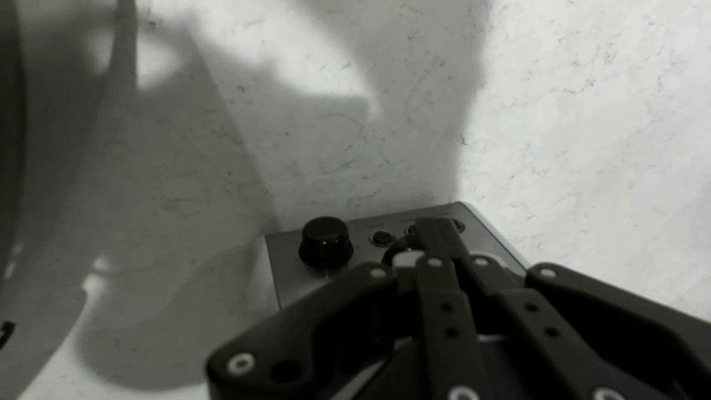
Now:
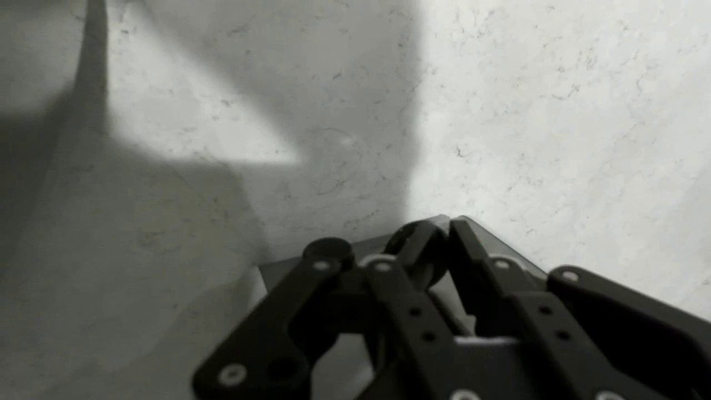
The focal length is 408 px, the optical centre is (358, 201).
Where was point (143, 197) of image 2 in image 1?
[167, 168]
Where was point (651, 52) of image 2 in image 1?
[678, 48]
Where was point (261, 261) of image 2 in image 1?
[269, 230]
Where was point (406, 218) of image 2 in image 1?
[407, 198]
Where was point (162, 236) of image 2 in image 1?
[183, 202]
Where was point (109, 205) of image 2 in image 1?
[138, 173]
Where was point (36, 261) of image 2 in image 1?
[78, 217]
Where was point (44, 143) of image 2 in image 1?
[83, 119]
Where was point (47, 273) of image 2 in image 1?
[87, 227]
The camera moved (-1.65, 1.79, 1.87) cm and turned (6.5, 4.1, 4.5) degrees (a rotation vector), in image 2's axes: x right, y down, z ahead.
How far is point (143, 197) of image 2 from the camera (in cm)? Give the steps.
In image 1: (167, 168)
Lens distortion: small
Without the rotation = (167, 168) rotated by (-6.5, -4.1, -4.5) degrees = (130, 231)
Shift in y = 231 - 197 = 34 px
Pixels from centre = 231 - 201 = 30 px
Depth = (focal length * move down - pixels from centre * move ahead) / shift = (408 * 1.79 - 30 * 1.87) / 34 = (730.32 - 56.1) / 34 = 674.22 / 34 = 19.8 cm
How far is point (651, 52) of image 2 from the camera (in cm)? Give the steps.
In image 1: (678, 48)
Lens distortion: small
Without the rotation = (678, 48) rotated by (-6.5, -4.1, -4.5) degrees = (613, 84)
Shift in x = 613 - 651 = -38 px
Pixels from centre = 613 - 358 = 255 px
Depth = (focal length * move right - pixels from centre * move ahead) / shift = (408 * (-1.65) - 255 * 1.87) / (-38) = (-673.2 - 476.85) / (-38) = -1150.05 / (-38) = 30.3 cm
